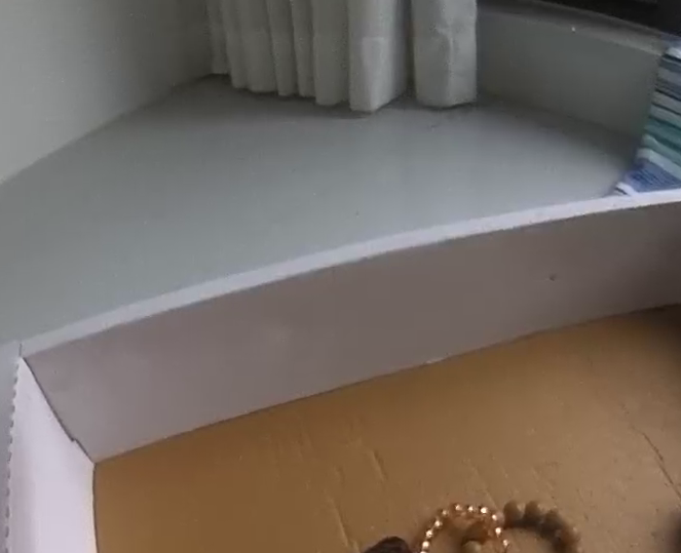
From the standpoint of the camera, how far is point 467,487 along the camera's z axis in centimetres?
31.5

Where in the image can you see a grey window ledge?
[150, 194]

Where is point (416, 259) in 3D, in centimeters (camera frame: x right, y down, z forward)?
(4.0, -1.0, 33.7)

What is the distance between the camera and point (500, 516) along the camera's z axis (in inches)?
11.39

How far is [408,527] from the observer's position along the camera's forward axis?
0.982ft

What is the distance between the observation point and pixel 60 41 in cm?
70.8

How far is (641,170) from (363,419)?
1.353 ft

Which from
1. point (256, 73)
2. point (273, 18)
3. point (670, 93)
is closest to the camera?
point (670, 93)

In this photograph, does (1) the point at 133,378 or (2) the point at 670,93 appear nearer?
(1) the point at 133,378

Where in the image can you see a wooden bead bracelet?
(546, 551)

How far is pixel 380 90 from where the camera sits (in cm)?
72.6

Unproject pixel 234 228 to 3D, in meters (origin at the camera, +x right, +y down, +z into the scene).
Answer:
(-0.092, -0.044, 0.552)

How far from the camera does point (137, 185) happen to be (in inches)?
25.30

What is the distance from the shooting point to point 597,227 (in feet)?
1.19

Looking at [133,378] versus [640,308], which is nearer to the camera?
[133,378]

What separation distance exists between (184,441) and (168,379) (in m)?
0.05

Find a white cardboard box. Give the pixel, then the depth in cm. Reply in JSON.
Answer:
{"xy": [356, 275], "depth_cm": 33.2}

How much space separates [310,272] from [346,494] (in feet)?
0.38

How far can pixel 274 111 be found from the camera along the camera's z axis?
76.3cm

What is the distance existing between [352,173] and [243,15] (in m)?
0.30
